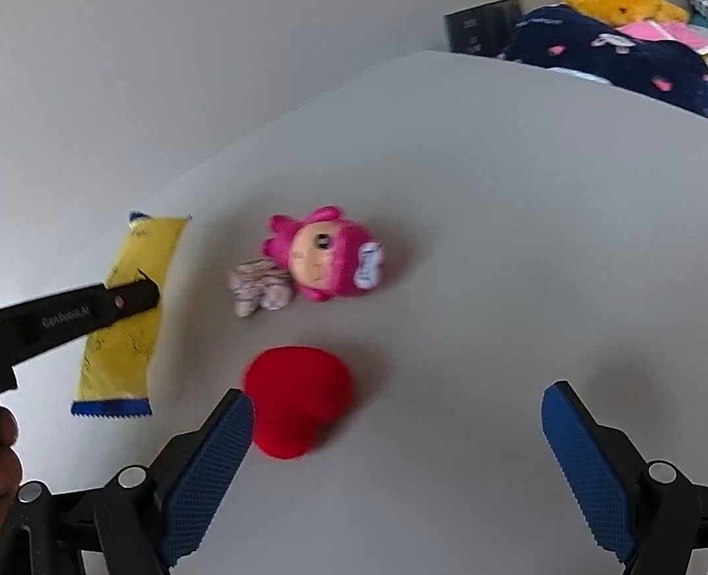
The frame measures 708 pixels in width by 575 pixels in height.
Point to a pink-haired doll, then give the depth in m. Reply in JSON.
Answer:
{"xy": [327, 258], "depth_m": 0.180}

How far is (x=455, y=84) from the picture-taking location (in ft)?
1.139

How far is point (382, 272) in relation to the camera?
20.8 centimetres

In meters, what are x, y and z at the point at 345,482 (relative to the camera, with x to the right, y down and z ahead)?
(-0.005, 0.074, 0.141)

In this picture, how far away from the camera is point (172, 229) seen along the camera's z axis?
0.813 feet

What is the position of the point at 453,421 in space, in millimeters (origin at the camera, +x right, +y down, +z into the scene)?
(37, 51, 144)

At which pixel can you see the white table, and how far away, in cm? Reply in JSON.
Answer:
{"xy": [529, 234], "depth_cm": 19.4}

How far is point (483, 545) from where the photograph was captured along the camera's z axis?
0.110 m

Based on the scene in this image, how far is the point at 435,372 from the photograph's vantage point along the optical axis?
0.161 metres

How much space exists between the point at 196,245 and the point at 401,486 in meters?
0.223

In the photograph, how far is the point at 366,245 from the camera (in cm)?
18.2

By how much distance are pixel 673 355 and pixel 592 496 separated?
98mm

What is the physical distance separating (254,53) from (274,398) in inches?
13.93

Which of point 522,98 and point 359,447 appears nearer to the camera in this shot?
point 359,447

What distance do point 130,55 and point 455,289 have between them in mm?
346

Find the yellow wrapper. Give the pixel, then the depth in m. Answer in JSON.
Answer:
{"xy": [129, 327], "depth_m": 0.193}

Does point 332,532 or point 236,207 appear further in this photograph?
point 236,207

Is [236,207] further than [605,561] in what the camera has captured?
Yes

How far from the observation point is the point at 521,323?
0.162 m

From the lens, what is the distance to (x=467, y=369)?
0.157m
